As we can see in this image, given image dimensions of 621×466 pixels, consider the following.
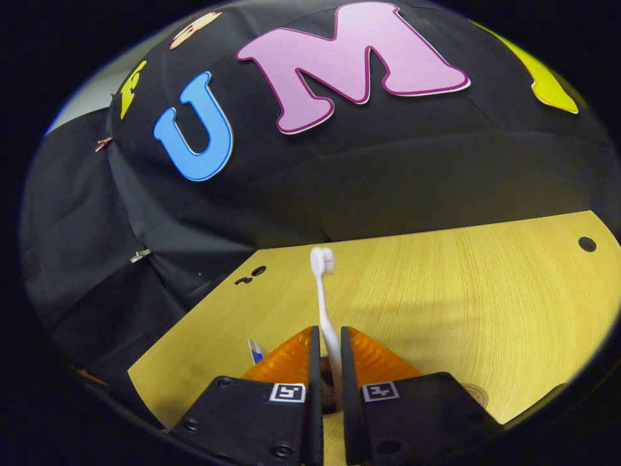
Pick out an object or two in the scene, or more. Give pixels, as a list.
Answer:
- toothbrush [323, 298]

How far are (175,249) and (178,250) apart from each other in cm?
1.5

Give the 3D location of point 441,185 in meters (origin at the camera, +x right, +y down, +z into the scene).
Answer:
(0.263, -0.112, 0.348)

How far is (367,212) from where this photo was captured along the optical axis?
0.462 m

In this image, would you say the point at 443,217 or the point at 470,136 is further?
the point at 443,217

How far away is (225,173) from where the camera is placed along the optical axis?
0.499 m

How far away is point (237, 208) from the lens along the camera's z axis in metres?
0.586

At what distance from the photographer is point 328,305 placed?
1.183 ft

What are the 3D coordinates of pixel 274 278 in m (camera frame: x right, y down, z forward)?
(-0.096, 0.137, 0.530)

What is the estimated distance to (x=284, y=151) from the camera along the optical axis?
413 millimetres

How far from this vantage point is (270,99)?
33.0 centimetres

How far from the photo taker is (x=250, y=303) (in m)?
0.470

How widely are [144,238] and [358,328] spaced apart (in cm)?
94.3

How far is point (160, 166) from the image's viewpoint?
549 millimetres

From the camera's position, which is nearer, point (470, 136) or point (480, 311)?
point (480, 311)

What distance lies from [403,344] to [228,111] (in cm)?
59.2

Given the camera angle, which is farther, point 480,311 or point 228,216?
point 228,216

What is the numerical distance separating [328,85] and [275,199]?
0.337 meters
